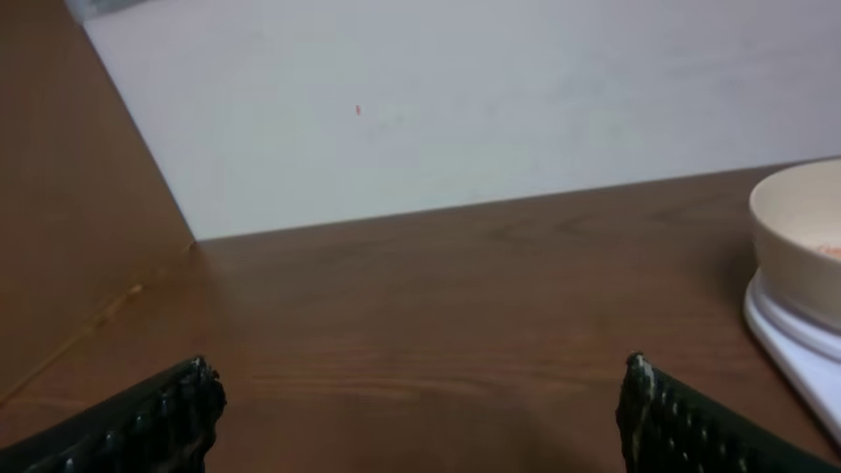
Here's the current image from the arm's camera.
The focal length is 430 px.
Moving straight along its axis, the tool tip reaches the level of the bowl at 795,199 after 24 cm.
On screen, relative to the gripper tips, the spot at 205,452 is lower.
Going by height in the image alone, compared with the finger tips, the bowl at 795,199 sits higher.
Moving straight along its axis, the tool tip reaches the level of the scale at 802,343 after 15 cm.
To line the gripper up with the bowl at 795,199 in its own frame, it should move 29 cm to the right and 5 cm down.
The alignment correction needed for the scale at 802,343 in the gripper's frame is 25 cm to the right and 11 cm down.
